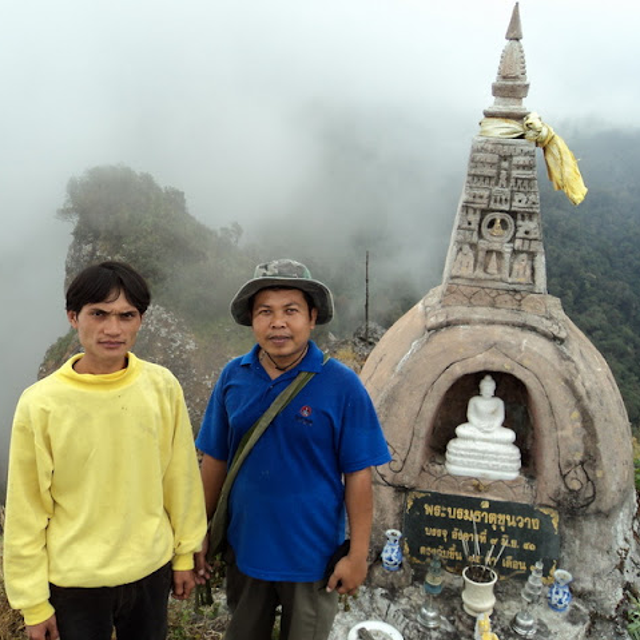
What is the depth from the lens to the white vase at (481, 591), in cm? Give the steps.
Opposite edges: (476, 564), (476, 617)
Physical span parallel to the image plane ≈ 34.7 cm
Span in the image = 617 − 564 = 53 px
Focal length ≈ 590 px
Distance = focal length × physical span / span in the image = 590 × 34.7 / 53 = 386.3 cm
